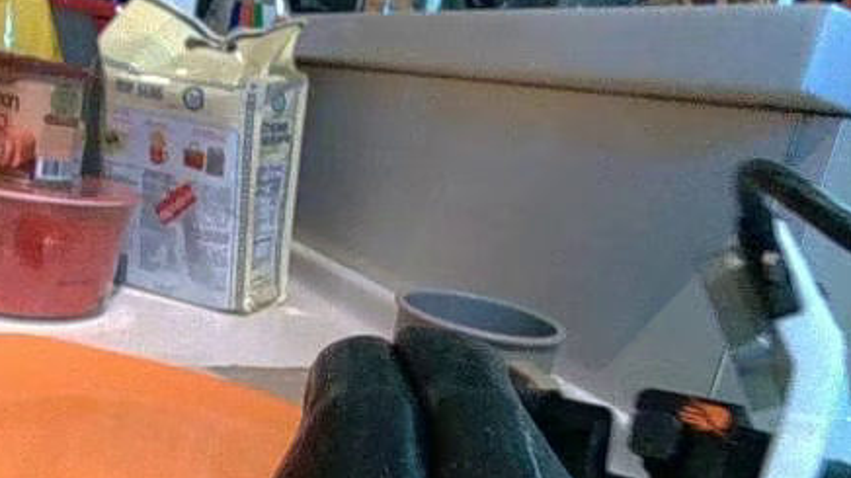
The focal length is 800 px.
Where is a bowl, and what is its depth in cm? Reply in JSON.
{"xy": [30, 248], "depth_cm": 48.1}
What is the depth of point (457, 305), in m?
0.41
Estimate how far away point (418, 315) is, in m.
0.37
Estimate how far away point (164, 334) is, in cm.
52.0
